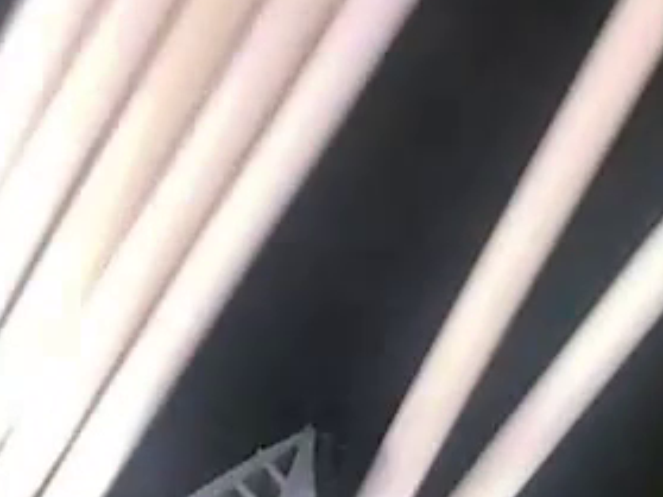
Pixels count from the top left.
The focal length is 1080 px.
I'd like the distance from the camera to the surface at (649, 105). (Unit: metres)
about 0.113 meters

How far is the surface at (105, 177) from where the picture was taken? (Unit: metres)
about 0.122 meters

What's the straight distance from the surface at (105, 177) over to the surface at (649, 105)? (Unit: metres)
about 0.060 meters

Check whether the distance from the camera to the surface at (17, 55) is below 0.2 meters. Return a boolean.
true

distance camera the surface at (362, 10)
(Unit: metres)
about 0.114 meters

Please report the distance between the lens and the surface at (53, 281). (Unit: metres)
about 0.126 meters

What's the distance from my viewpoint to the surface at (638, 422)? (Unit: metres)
about 0.123 meters

